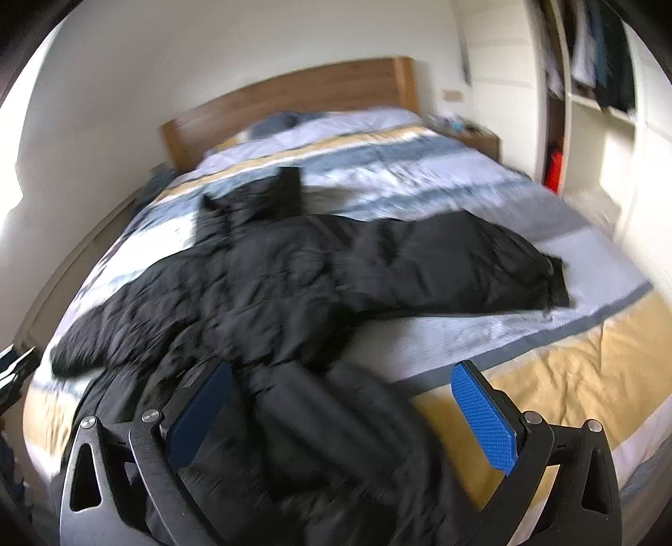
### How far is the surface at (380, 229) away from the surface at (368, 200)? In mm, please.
About 218 millimetres apart.

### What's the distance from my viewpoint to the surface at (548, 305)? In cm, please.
It's about 28.2 centimetres away.

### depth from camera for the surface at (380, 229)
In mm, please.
The surface at (380, 229) sits about 397 millimetres away.

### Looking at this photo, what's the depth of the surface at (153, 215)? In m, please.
1.008 metres or so.

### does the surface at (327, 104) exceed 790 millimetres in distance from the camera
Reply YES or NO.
YES

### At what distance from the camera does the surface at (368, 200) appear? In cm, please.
Approximately 58.4 centimetres.

